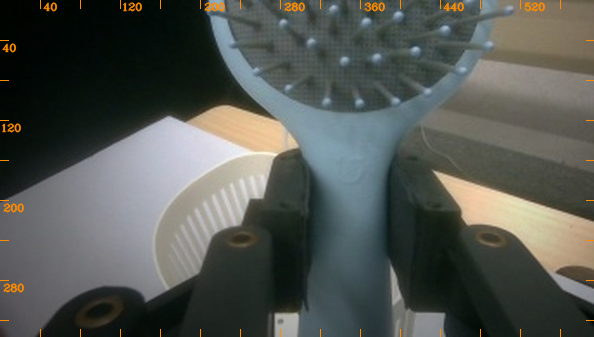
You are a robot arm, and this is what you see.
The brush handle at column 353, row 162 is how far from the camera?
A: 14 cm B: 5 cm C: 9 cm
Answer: C
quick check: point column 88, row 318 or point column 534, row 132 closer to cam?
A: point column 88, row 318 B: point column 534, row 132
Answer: A
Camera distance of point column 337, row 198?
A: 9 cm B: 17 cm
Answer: A
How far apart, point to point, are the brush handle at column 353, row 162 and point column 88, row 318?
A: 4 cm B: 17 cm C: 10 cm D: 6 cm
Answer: D
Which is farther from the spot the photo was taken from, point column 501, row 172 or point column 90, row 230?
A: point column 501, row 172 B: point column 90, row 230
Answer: A
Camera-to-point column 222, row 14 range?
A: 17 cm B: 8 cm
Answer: B
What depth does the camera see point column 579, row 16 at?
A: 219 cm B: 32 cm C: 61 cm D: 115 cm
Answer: D
